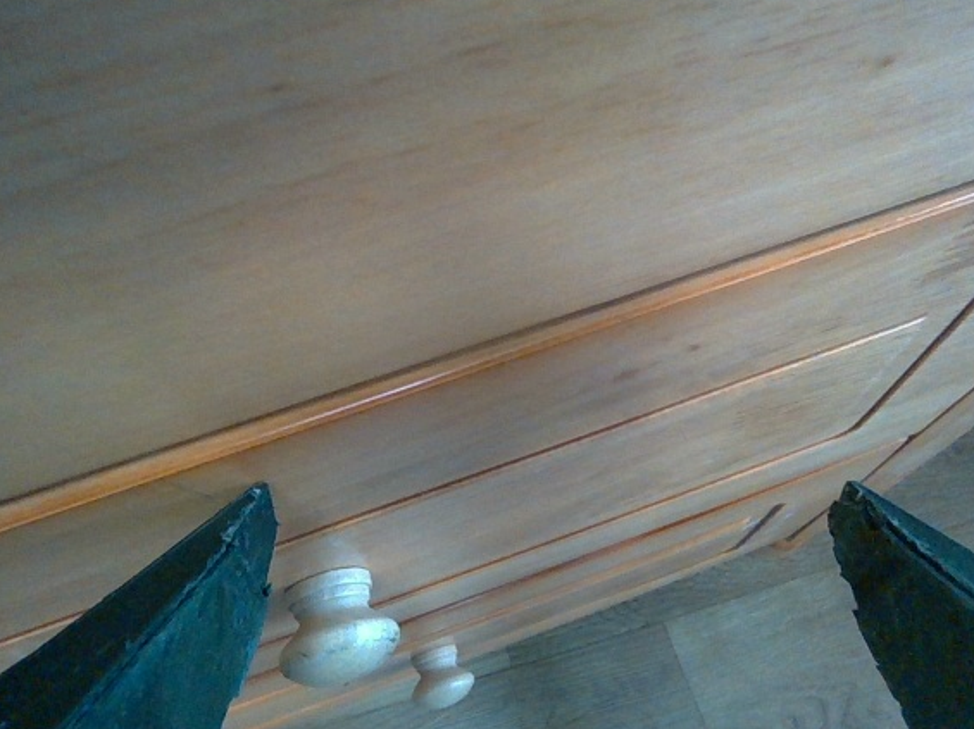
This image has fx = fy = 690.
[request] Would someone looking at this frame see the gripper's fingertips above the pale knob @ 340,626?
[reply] yes
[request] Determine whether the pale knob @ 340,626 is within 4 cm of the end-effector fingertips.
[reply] no
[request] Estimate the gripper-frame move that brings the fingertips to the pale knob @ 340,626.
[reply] left: 3.4 cm, down: 3.9 cm, forward: 0.7 cm
